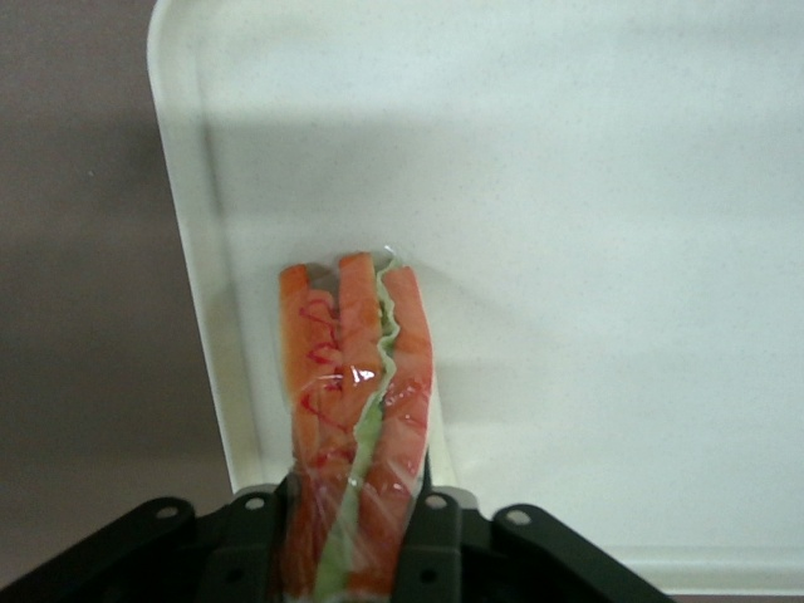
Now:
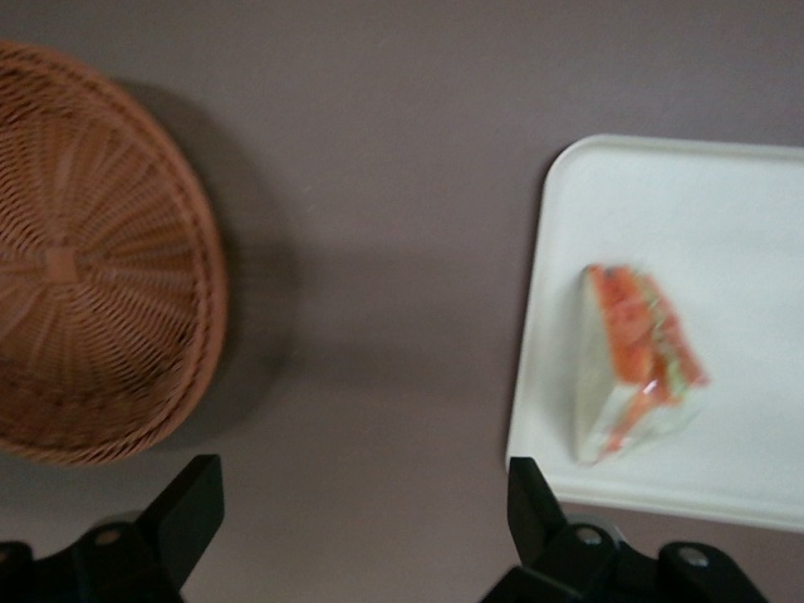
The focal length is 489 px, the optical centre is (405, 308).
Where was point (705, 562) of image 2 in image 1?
on the gripper
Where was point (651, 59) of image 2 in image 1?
out of view
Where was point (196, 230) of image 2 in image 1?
out of view
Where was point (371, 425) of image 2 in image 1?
[41, 516]
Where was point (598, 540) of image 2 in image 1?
on the gripper
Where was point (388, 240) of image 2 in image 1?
out of view
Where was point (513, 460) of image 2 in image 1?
on the gripper
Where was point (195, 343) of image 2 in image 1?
out of view
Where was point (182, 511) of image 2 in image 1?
on the gripper
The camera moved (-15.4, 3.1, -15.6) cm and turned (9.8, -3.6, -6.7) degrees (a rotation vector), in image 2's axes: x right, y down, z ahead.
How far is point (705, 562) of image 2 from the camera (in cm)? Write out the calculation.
Same point in image 1: it moves with the camera, so can't triangulate
Depth ~ 9.2 cm
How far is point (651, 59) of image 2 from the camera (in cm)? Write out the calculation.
Same point in image 1: out of view, so can't triangulate
Depth ~ 30.9 cm
